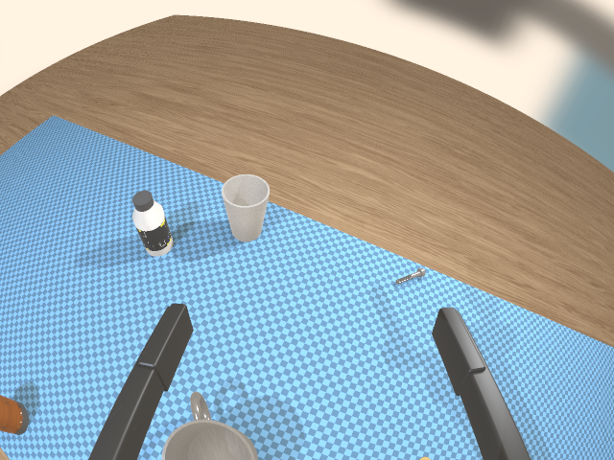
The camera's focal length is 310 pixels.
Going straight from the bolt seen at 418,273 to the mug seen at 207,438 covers 16 in.
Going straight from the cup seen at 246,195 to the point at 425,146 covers 80 in.
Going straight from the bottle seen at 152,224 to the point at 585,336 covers 34 in.
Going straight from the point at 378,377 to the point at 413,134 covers 87 in.
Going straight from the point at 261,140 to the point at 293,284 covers 63 in.
